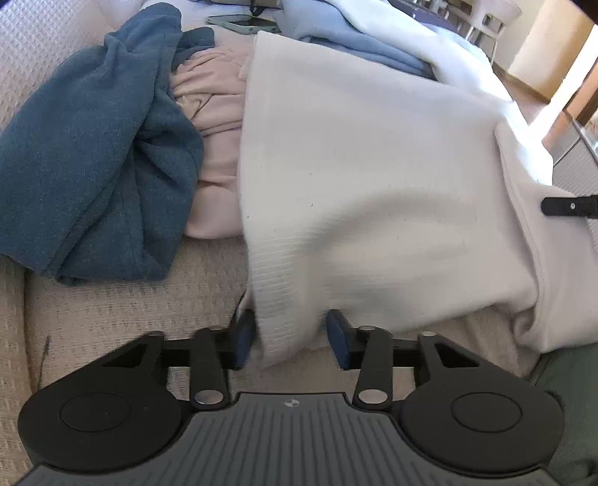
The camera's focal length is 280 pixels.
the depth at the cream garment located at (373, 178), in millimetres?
Approximately 166 millimetres.

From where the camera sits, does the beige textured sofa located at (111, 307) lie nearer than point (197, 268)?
Yes.

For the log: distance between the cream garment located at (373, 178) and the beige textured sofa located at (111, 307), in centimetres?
17.2 centimetres or so.

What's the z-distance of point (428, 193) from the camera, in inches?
I'd estimate 6.9 inches.

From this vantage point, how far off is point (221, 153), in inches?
Looks like 7.3 inches.

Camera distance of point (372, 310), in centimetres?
About 14.4 centimetres.

